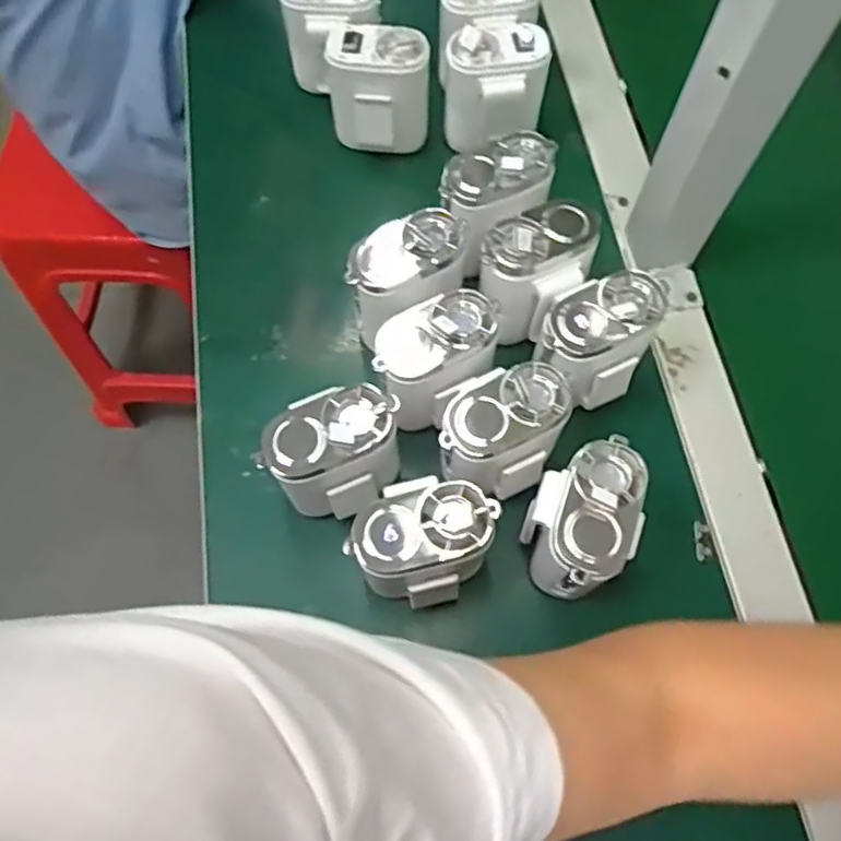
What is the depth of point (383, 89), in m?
0.47
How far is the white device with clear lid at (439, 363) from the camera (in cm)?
39.5
